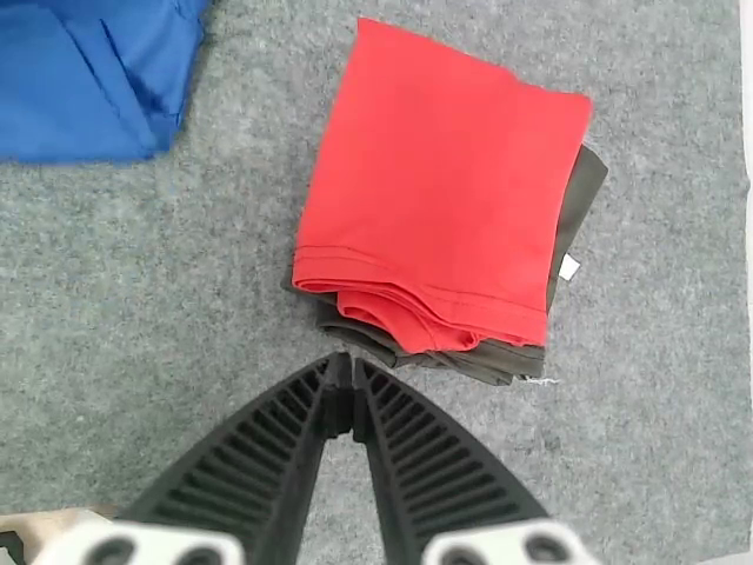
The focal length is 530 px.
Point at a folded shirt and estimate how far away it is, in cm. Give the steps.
Position in the image: (440, 223)
Edge pixels: (394, 366), (492, 65)
Size in pixels = √((492 - 394)² + (366 - 65)²) = 317 px
Real size ≈ 18.6 cm
Depth = focal length · real size / size in pixels = 530 · 18.6 / 317 = 31.1 cm
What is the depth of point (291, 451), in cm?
9.6
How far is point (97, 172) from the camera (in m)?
0.27
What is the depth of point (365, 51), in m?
0.29
